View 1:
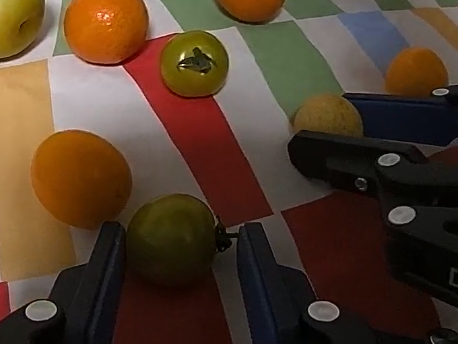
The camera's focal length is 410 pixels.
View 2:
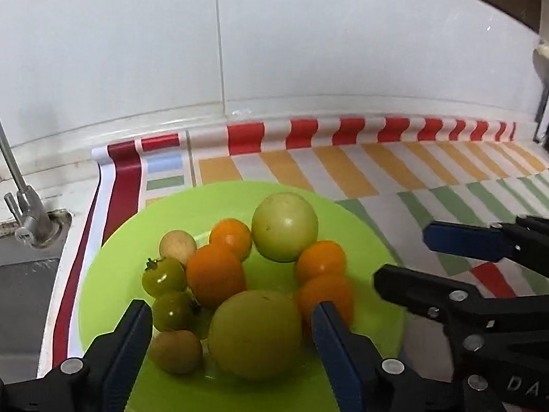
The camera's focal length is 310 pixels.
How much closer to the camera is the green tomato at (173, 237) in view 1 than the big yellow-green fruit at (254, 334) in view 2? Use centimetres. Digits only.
2.4
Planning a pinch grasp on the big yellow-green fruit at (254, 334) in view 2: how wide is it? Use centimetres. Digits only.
4.7
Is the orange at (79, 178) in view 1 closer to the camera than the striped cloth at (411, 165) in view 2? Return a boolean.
true
